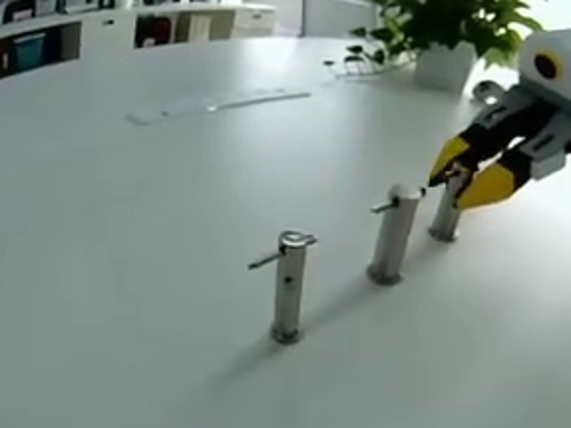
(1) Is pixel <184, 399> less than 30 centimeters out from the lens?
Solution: Yep
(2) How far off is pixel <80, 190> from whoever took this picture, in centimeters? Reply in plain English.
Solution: Pixel <80, 190> lies at roughly 35.9 centimeters from the camera.
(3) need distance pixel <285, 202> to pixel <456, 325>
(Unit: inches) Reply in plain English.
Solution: From pixel <285, 202> to pixel <456, 325> it is 7.0 inches.
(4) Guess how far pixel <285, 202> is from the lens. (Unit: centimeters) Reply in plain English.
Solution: The camera sees pixel <285, 202> at a depth of 35.9 centimeters.
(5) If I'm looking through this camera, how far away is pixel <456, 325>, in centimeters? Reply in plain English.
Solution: The estimated depth of pixel <456, 325> from the camera is 24.0 centimeters.
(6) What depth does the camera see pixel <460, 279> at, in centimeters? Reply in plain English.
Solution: The camera sees pixel <460, 279> at a depth of 28.3 centimeters.
